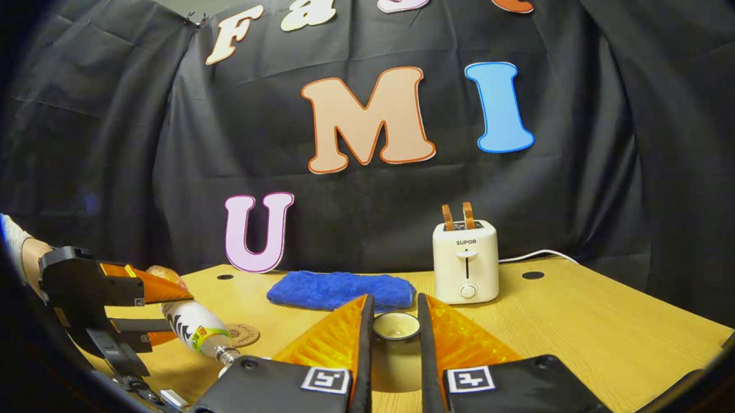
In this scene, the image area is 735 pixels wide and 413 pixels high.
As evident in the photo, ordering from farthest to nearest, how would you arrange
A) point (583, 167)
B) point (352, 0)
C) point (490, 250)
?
point (352, 0), point (583, 167), point (490, 250)

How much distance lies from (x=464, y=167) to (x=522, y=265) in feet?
1.16

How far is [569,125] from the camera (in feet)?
1.79

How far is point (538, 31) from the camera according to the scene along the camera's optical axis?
56.3cm

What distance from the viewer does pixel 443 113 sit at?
2.233 ft

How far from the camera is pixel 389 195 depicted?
2.444ft

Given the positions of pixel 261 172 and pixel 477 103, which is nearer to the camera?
pixel 477 103

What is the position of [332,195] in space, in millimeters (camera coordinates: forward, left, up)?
(790, 104, 37)

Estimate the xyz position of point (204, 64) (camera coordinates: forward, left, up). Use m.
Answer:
(0.890, 0.782, 0.698)

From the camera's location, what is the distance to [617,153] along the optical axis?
481mm

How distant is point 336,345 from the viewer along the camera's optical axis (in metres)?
0.10

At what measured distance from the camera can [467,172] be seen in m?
0.68

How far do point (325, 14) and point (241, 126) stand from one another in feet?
1.95

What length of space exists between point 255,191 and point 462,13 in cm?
100.3

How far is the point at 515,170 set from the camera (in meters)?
0.63

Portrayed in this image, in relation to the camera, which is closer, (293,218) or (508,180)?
(508,180)

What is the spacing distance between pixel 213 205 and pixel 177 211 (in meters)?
0.24

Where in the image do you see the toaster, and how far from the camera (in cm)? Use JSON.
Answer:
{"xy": [466, 261], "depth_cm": 45.2}
